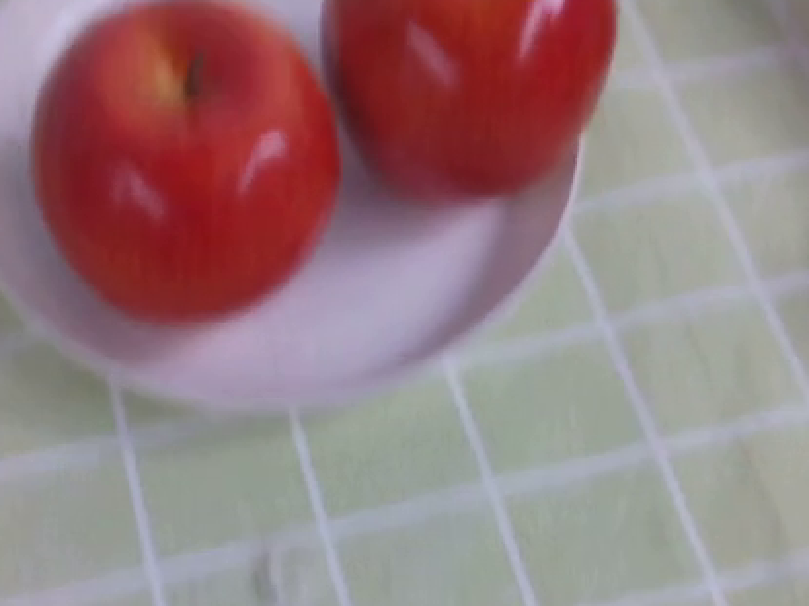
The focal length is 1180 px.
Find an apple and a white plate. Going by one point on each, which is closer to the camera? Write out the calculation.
Apple: at (188, 152), depth ≈ 28.0 cm
White plate: at (404, 279), depth ≈ 35.2 cm
Comparison: 28.0 < 35.2
Closer: apple
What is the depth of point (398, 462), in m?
0.332
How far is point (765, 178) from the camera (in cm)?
36.7
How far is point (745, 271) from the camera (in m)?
0.355
